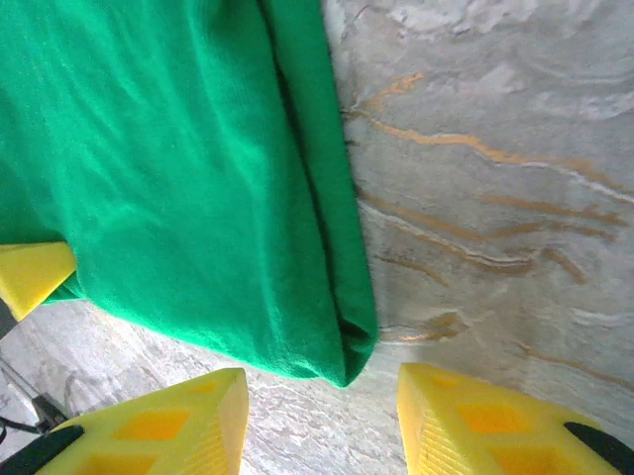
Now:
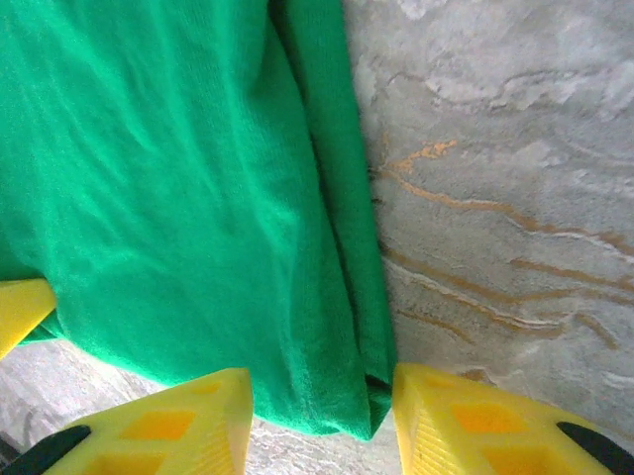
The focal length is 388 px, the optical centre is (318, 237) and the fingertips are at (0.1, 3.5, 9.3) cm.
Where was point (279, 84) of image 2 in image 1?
[244, 20]
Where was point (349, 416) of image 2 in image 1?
[320, 357]
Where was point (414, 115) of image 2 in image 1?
[382, 49]
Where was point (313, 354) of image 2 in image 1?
[283, 292]
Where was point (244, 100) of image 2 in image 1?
[204, 35]
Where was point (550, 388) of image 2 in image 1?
[520, 328]
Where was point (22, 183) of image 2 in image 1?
[39, 148]
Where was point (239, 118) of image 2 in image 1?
[202, 54]
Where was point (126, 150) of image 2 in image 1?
[119, 105]
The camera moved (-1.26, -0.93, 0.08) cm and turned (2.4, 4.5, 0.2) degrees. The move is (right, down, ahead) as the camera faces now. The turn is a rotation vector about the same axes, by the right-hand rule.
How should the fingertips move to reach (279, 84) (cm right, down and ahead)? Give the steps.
In image 1: (244, 20)
Lens distortion: small
Without the rotation = (244, 20) rotated by (-2.4, -4.5, -0.2) degrees = (213, 37)
Disparity in x = 213 - 279 = -66 px
Pixels from centre = 213 - 318 = -105 px
Depth = (focal length · move right - pixels from centre · move ahead) / disparity = (388 · (-1.26) - (-105) · 0.08) / (-66) = (-488.88 - (-8.4)) / (-66) = -480.48 / (-66) = 7.3 cm
Right of the camera = (x - centre x) · depth / focal length = (279 - 318) · 7.3 / 388 = -0.7 cm
Down from the camera = (y - centre y) · depth / focal length = (84 - 237) · 7.3 / 388 = -2.9 cm
From the fingertips = (right, down, depth) - fingertips = (-0.7, -2.9, 7.3) - (0.1, 3.5, 9.3) = (-0.8, -6.4, -2.0) cm
Would the fingertips close on that exact spot? no
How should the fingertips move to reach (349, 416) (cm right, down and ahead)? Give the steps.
In image 1: (320, 357)
Lens distortion: small
Without the rotation = (320, 357) rotated by (-2.4, -4.5, -0.2) degrees = (290, 375)
Disparity in x = 290 - 349 = -59 px
Pixels from centre = 290 - 318 = -28 px
Depth = (focal length · move right - pixels from centre · move ahead) / disparity = (388 · (-1.26) - (-28) · 0.08) / (-59) = (-488.88 - (-2.24)) / (-59) = -486.64 / (-59) = 8.2 cm
Right of the camera = (x - centre x) · depth / focal length = (349 - 318) · 8.2 / 388 = 0.7 cm
Down from the camera = (y - centre y) · depth / focal length = (416 - 237) · 8.2 / 388 = 3.8 cm
From the fingertips = (right, down, depth) - fingertips = (0.7, 3.8, 8.2) - (0.1, 3.5, 9.3) = (0.6, 0.3, -1.1) cm
Would the fingertips close on that exact spot? yes
